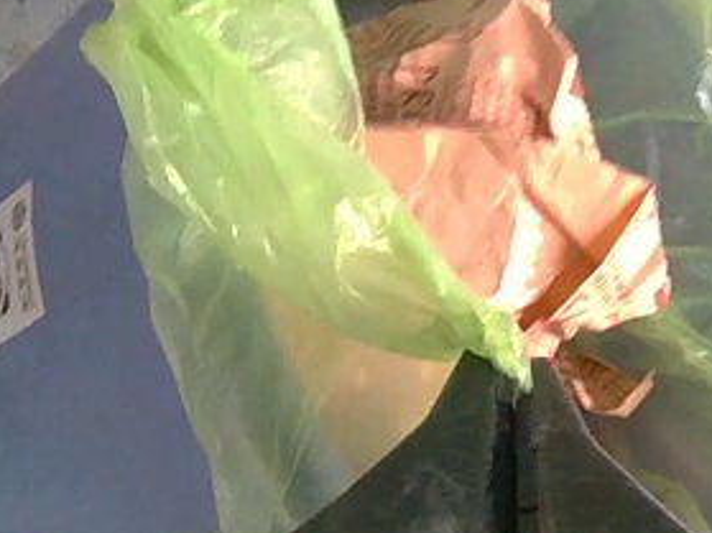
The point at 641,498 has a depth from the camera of 0.086 meters.
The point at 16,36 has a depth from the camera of 0.479 meters.
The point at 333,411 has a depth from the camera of 0.140 meters.
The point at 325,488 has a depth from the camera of 0.140 meters.
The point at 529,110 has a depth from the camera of 0.204 meters.
